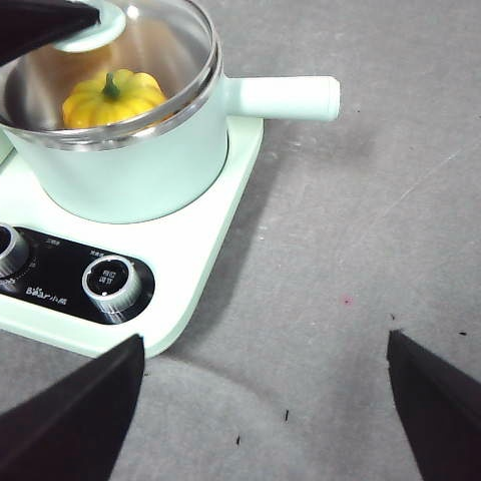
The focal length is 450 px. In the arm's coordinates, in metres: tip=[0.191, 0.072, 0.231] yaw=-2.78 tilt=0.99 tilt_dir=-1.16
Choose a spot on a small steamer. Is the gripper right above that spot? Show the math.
Small steamer: pixel (137, 161)
Where the gripper would land: (284, 474)
Offset right in the image ≈ -0.087 m
Offset up in the image ≈ 0.157 m
Image right, in the arm's axes = (cos(yaw), sin(yaw)) = (cos(-2.78), sin(-2.78)) = (-0.935, -0.354)
Image up, in the arm's axes = (-sin(yaw), cos(yaw)) = (0.354, -0.935)
Move = offset right × image right + offset up × image up = -0.087 × (-0.935, -0.354) + 0.157 × (0.354, -0.935) = (0.137, -0.116) m
Goal = tip + move = (0.191, 0.072) + (0.137, -0.116) = (0.328, -0.044) m
Distance to move = √(0.137² + (-0.116)²) = 0.180 m
Lined up (within 0.02 m)? 0.180 ≥ 0.02, so no
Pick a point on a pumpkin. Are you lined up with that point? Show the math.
Pumpkin: pixel (114, 98)
Where the gripper would land: (284, 474)
Offset right in the image ≈ -0.116 m
Offset up in the image ≈ 0.227 m
Image right, in the arm's axes = (cos(yaw), sin(yaw)) = (cos(-2.78), sin(-2.78)) = (-0.935, -0.354)
Image up, in the arm's axes = (-sin(yaw), cos(yaw)) = (0.354, -0.935)
Move = offset right × image right + offset up × image up = -0.116 × (-0.935, -0.354) + 0.227 × (0.354, -0.935) = (0.189, -0.171) m
Goal = tip + move = (0.191, 0.072) + (0.189, -0.171) = (0.380, -0.099) m
Distance to move = √(0.189² + (-0.171)²) = 0.255 m
Lined up (within 0.02 m)? 0.255 ≥ 0.02, so no
